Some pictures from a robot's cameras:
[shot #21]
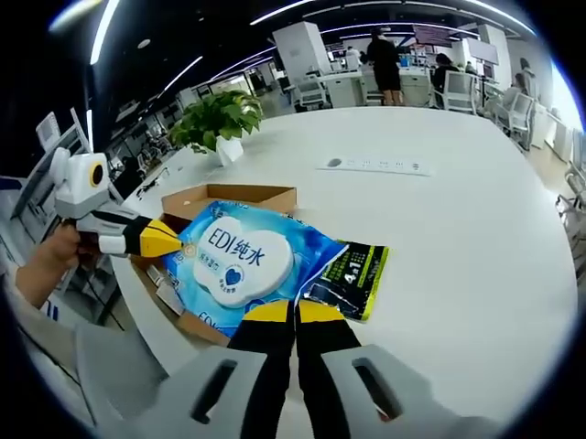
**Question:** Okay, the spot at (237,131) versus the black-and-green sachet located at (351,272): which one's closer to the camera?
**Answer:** The black-and-green sachet located at (351,272)

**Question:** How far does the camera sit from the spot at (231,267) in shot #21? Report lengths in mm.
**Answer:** 147mm

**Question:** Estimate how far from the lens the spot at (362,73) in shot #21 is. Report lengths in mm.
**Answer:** 2147mm

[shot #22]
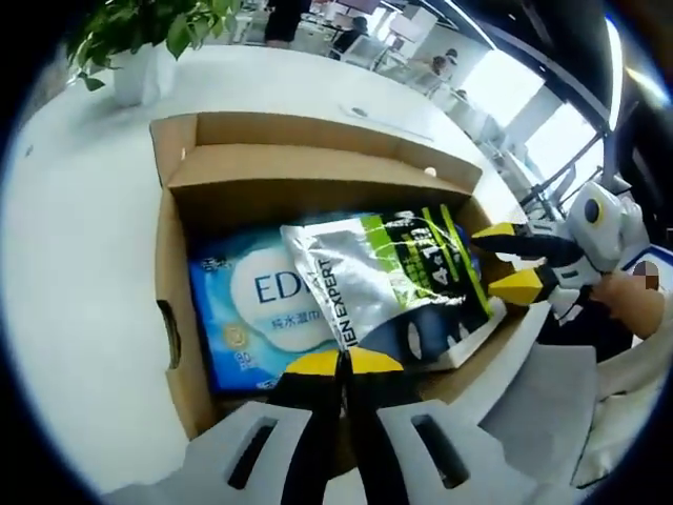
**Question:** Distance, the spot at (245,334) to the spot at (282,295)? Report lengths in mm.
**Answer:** 36mm

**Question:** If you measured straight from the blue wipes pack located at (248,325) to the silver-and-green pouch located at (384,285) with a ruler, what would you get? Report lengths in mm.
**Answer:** 95mm

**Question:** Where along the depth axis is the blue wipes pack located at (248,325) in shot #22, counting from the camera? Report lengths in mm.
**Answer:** 128mm

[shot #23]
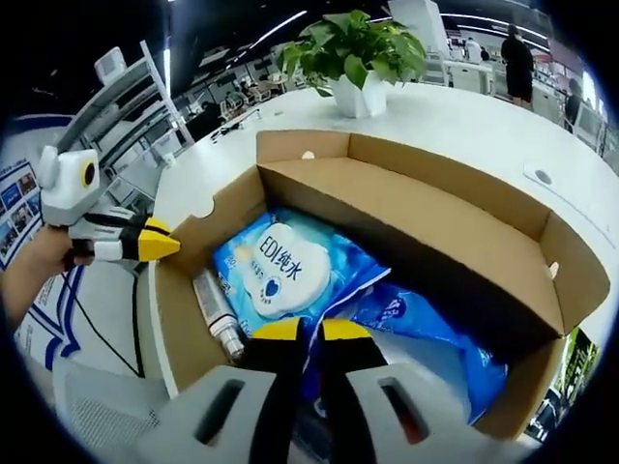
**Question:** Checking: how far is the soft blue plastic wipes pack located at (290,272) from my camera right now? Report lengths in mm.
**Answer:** 153mm

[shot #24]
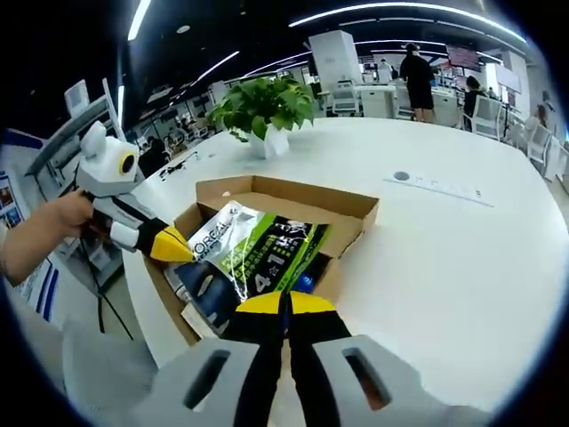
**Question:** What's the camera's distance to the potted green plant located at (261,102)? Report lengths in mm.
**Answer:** 513mm

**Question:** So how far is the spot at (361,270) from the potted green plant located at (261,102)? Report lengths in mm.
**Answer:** 533mm

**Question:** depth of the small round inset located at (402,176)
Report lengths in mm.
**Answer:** 381mm

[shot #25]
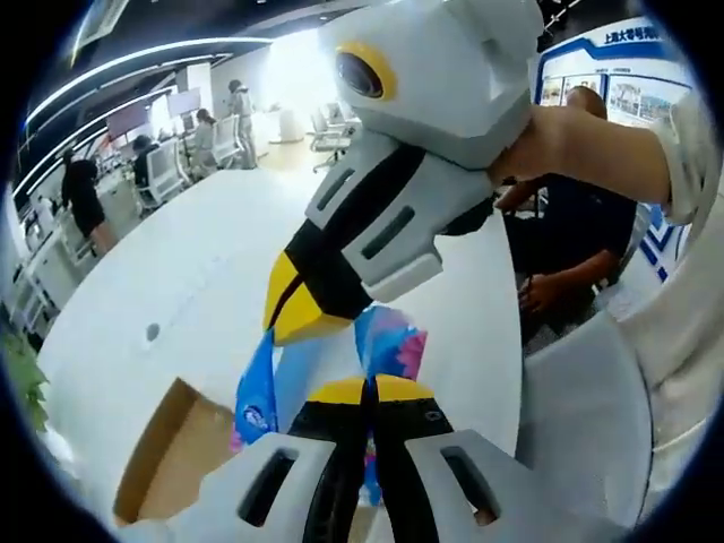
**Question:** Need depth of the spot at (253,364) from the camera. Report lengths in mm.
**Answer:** 113mm

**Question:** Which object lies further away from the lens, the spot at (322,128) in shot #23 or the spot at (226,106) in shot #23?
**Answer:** The spot at (226,106) in shot #23

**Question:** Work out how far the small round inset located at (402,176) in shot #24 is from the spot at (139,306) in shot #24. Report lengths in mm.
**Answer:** 668mm

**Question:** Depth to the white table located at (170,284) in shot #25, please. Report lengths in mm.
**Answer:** 377mm

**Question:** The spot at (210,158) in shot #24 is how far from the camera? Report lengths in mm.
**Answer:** 943mm

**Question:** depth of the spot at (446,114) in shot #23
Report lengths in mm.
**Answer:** 374mm

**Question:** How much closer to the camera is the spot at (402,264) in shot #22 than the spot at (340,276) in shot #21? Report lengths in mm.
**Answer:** 102mm

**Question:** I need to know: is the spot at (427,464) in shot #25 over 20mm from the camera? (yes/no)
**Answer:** Yes

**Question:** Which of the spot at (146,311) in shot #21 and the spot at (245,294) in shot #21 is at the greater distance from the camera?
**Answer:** The spot at (146,311) in shot #21

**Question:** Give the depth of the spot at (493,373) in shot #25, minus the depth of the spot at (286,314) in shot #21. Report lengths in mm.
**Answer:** 188mm

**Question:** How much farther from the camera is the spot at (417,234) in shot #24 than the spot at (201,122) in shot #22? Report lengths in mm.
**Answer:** 76mm

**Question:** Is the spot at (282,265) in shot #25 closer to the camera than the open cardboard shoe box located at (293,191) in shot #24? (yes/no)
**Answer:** Yes

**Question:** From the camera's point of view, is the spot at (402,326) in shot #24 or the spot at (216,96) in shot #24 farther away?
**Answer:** The spot at (216,96) in shot #24

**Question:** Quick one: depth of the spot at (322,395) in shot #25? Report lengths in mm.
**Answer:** 84mm

